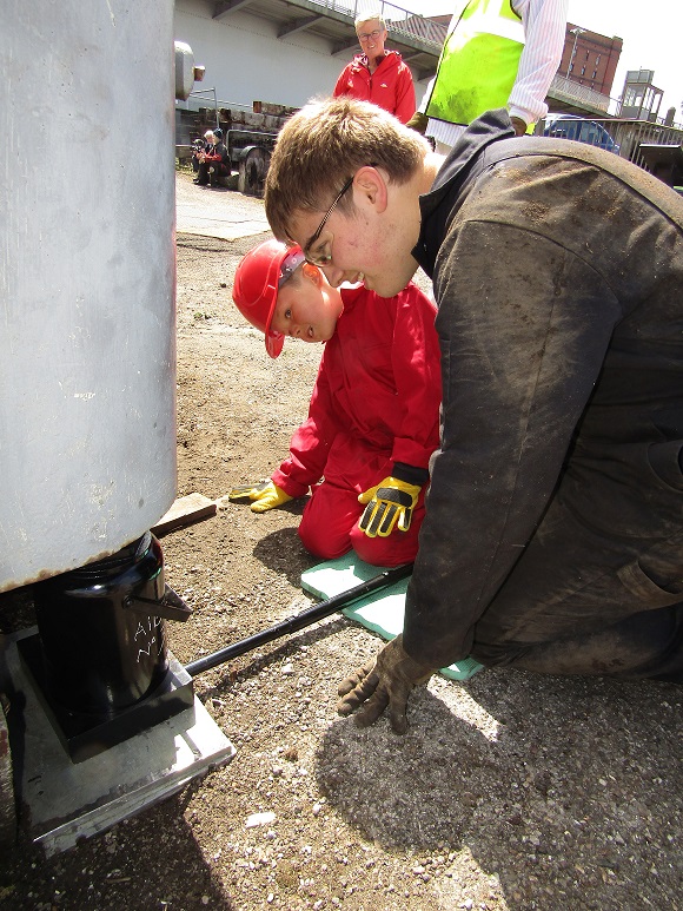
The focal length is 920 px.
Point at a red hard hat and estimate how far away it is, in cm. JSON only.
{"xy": [265, 286], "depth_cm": 213.0}
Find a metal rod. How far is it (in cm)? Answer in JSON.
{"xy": [300, 620], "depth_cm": 181.5}
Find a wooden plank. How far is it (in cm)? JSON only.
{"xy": [185, 513], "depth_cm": 220.7}
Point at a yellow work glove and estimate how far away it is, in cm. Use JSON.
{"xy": [388, 507], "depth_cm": 202.7}
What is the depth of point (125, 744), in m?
1.570
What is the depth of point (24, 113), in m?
1.123
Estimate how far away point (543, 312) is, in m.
1.304
